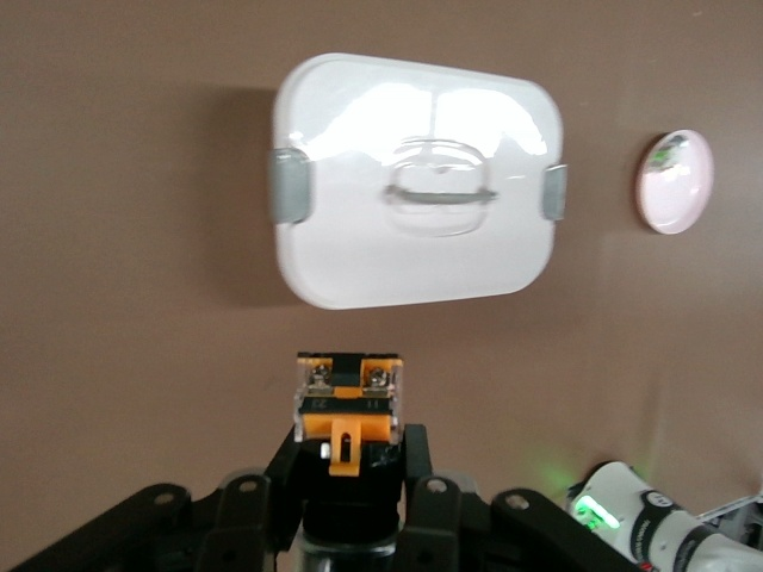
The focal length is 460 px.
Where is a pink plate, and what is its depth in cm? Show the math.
Pixel: (674, 187)
Edge pixels: (667, 232), (682, 130)
Size in pixels = √((682 − 667)² + (232 − 130)²) = 103 px
Actual size ≈ 18.0 cm
Depth = focal length × actual size / size in pixels = 460 × 18.0 / 103 = 80.4 cm
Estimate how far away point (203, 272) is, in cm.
54.2
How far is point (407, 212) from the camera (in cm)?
46.7
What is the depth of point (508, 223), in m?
0.52
